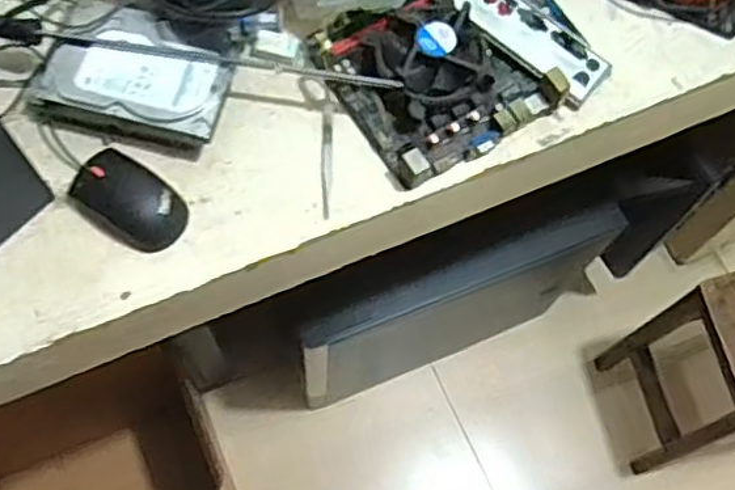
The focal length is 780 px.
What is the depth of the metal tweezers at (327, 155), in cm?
65.9
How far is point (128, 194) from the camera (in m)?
0.62
